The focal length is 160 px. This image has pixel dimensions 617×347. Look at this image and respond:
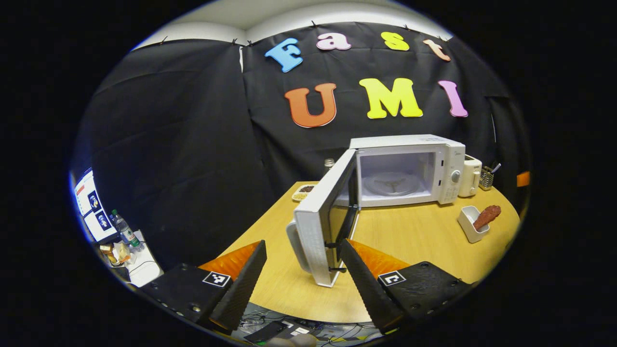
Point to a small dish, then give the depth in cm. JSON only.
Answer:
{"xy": [302, 192], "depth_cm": 71.6}

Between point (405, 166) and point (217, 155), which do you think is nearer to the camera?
point (405, 166)

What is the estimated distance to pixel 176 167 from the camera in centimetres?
58.1

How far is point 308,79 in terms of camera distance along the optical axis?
742mm

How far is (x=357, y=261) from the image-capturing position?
0.098 m

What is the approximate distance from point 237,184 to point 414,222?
88.4 cm

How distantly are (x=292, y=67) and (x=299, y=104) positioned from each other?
306mm

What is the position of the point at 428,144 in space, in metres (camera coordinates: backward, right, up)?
(-0.342, 0.358, 0.105)

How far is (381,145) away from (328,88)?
0.580m

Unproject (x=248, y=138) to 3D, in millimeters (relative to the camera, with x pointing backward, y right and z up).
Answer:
(-864, -352, 263)

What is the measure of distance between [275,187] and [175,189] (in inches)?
25.39

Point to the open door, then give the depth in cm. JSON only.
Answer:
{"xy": [320, 226], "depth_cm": 17.4}

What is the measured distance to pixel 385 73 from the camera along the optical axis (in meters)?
0.619

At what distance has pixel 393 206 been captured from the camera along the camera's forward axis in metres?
0.477

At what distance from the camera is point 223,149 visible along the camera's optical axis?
761 millimetres

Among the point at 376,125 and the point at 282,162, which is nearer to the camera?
the point at 376,125

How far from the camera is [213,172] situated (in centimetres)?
73.6

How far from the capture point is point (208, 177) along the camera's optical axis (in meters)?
0.718
